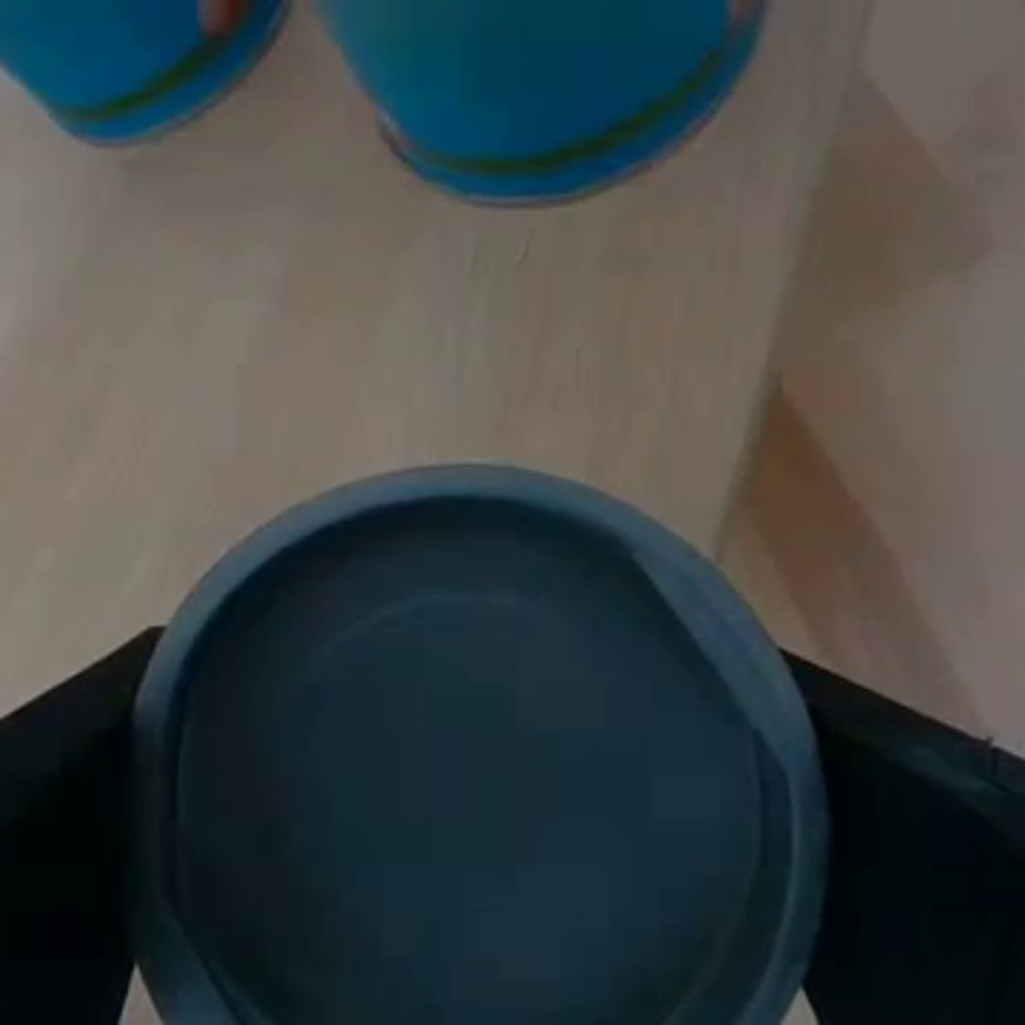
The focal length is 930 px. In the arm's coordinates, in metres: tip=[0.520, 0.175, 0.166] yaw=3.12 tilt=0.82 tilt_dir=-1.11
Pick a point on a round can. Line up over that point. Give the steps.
Round can: at (471, 747)
Spot straight below the gripper: (470, 683)
Offset right in the image ~ 0.008 m
Offset up in the image ~ -0.011 m
Image right, in the arm's axes = (cos(yaw), sin(yaw)) = (cos(3.12), sin(3.12)) = (-1.000, 0.022)
Image up, in the arm's axes = (-sin(yaw), cos(yaw)) = (-0.022, -1.000)
Move = offset right * image right + offset up * image up = 0.008 * (-1.000, 0.022) + (-0.011) * (-0.022, -1.000) = (-0.008, 0.011) m
Goal = tip + move = (0.520, 0.175) + (-0.008, 0.011) = (0.512, 0.186) m
Length of the move = sqrt((-0.008)**2 + 0.011**2) = 0.014 m
Already lined up (within 0.02 m)? 0.014 < 0.02, so yes
